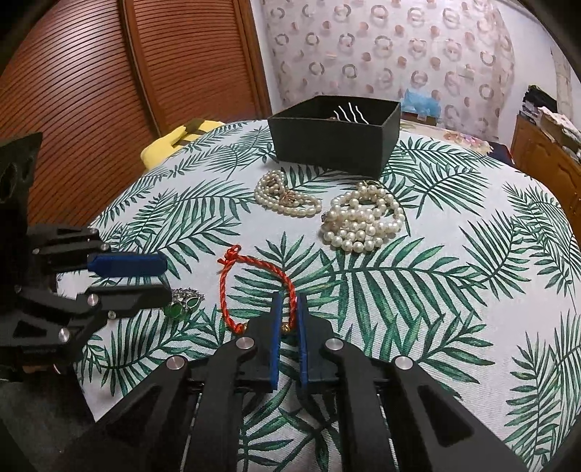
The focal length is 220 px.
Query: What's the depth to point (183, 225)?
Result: ~0.206 meters
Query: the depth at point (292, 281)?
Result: ~0.143 meters
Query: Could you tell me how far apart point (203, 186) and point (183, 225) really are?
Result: ~0.070 meters
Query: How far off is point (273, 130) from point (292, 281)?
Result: ~0.176 meters
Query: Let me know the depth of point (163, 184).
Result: ~0.287 meters
